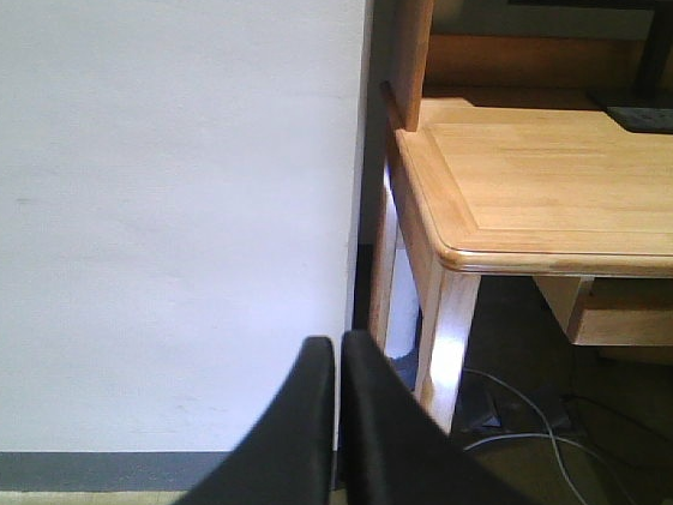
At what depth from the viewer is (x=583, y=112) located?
34.27 inches

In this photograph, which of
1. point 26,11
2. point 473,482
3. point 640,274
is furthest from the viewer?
point 26,11

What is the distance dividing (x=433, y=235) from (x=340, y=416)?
0.47 metres

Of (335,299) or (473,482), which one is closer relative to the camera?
(473,482)

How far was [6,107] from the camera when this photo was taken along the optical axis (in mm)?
736

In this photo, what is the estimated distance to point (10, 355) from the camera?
95.1 cm

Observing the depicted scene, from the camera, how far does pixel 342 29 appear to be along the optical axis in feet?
2.29

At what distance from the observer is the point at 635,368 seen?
1.51 meters

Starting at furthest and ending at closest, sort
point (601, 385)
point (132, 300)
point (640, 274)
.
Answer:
point (601, 385) → point (132, 300) → point (640, 274)

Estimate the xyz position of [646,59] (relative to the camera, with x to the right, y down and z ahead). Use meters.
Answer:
(0.470, -0.294, 0.900)

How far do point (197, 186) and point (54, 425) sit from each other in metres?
0.54

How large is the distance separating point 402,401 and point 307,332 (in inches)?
34.16

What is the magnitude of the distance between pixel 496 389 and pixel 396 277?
0.43m

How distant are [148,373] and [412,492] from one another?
3.223 ft

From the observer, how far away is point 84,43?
698 mm

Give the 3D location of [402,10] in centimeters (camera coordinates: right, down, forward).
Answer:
(8.9, -32.6, 79.0)

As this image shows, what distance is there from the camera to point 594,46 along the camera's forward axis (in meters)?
0.95

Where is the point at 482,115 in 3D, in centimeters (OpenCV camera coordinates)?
(20.9, -19.5, 84.5)

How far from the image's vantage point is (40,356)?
3.131ft

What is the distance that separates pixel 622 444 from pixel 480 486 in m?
1.43

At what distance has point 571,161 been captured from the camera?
2.341ft

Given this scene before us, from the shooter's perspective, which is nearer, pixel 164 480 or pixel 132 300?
pixel 132 300
